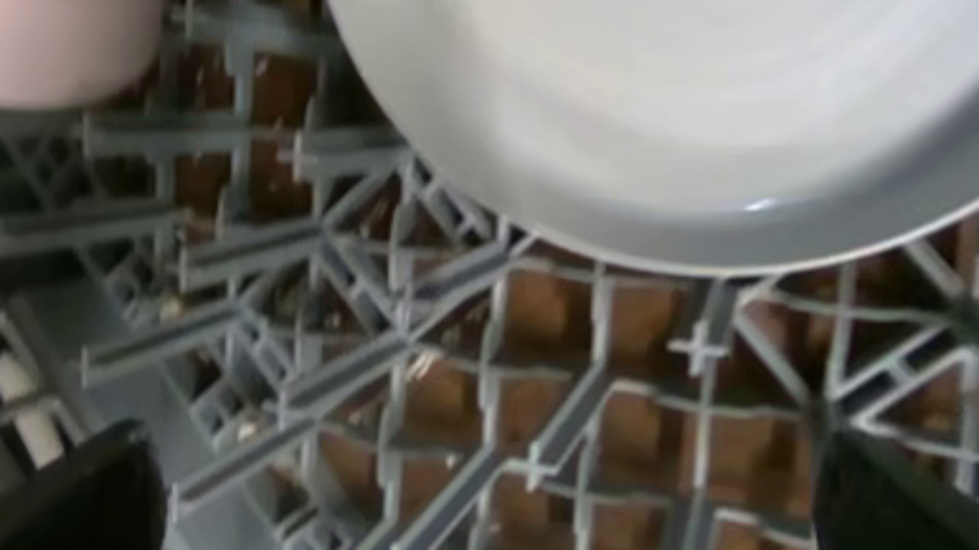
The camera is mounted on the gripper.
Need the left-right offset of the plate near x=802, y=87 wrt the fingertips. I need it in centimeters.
Right by 8 cm.
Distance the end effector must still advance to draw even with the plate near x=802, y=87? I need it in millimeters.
Approx. 126 mm.
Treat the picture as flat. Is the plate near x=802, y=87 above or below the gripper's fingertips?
Above.
